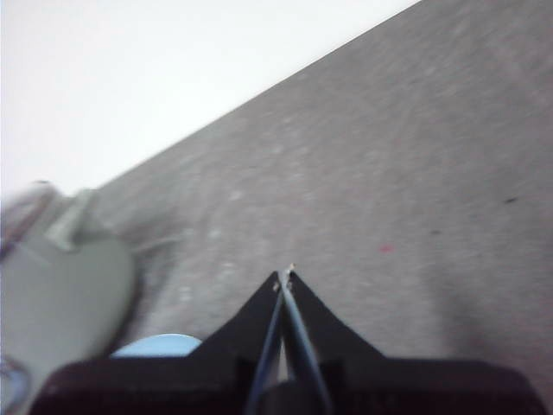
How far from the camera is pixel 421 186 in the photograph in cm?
31.8

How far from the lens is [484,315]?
0.708ft

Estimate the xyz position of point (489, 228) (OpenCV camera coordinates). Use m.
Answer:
(0.134, 0.015, 0.254)

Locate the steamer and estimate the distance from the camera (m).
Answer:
(61, 277), 0.337 m

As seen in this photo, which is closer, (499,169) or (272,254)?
(499,169)

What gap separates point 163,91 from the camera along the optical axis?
742mm

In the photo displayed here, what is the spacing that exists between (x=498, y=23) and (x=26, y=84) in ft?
2.547

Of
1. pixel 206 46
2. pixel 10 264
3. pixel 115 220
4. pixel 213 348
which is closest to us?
pixel 213 348

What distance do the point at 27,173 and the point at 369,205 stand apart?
803 millimetres

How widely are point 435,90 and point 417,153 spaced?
0.106m

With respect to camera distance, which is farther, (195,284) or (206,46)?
(206,46)

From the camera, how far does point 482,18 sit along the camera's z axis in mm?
483

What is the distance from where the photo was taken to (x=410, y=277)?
259mm

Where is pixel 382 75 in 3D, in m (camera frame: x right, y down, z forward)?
(0.131, -0.173, 0.516)

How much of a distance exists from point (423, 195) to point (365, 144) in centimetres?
11.9

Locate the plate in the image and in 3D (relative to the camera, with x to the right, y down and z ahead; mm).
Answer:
(155,345), at (-103, 113, 318)

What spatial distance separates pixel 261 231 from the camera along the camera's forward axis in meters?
0.396

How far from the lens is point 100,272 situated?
1.219ft

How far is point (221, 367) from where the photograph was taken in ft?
0.182
